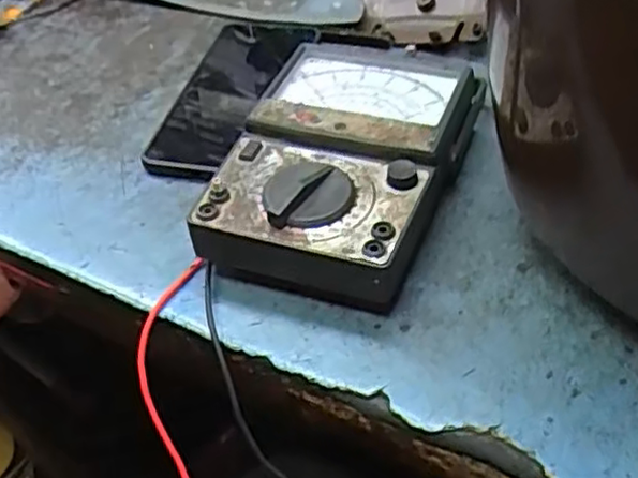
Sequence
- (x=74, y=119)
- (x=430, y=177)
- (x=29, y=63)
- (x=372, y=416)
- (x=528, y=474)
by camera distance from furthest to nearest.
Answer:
(x=29, y=63)
(x=74, y=119)
(x=430, y=177)
(x=372, y=416)
(x=528, y=474)

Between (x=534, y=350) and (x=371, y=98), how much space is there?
0.177 m

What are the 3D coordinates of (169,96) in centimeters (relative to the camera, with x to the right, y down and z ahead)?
(-10.6, -10.1, 53.7)

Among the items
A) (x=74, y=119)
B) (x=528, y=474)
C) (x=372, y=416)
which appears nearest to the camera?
(x=528, y=474)

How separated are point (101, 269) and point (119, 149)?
10.5 centimetres

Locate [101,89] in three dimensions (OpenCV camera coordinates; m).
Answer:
(-0.161, -0.110, 0.556)

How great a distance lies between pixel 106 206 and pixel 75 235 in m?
0.027

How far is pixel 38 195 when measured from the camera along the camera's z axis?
48.1 cm

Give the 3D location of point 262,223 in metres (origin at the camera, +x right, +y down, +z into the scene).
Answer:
(-0.029, -0.008, 0.379)

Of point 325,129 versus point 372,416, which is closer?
point 372,416

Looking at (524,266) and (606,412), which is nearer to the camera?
(606,412)

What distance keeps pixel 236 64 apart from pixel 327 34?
68.2cm

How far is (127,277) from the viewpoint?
424 millimetres

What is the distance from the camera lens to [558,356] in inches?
13.93

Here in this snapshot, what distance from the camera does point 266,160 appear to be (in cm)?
41.4

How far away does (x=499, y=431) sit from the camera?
32.7 centimetres

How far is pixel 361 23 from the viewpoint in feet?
1.840

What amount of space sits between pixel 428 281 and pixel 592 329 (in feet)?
0.272

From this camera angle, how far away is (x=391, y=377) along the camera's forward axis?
0.354 metres

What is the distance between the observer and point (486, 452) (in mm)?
326

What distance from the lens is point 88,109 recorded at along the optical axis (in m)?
0.538

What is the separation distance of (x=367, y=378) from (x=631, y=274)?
131 mm

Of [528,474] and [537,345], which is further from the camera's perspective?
[537,345]
